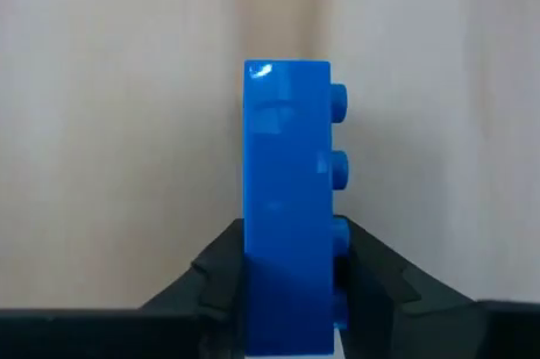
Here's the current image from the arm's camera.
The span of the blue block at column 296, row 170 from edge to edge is 0.019 m.
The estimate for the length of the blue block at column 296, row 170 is 0.063 m.
